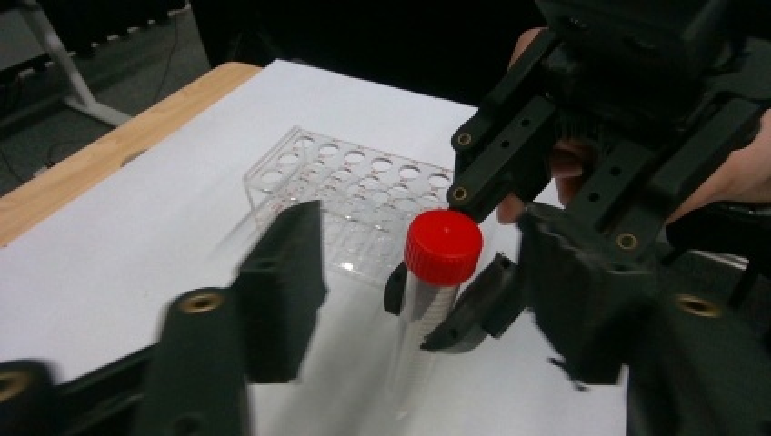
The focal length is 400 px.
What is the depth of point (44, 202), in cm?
40.6
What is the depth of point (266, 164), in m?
0.30
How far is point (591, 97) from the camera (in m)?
0.13
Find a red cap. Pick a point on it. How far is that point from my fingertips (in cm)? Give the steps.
Where the fingertips would meet: pixel (418, 244), depth ≈ 11.4 cm
Red cap: pixel (442, 249), depth ≈ 10.3 cm
Forward = object depth - fingertip depth = 10.3 - 11.4 = -1.1 cm
Right of the fingertips ≈ 0.5 cm
Down from the fingertips ≈ 0.1 cm
Distance = sqrt(forward^2 + right^2 + down^2) = sqrt((-1.1)^2 + 0.5^2 + 0.1^2) = 1.2 cm
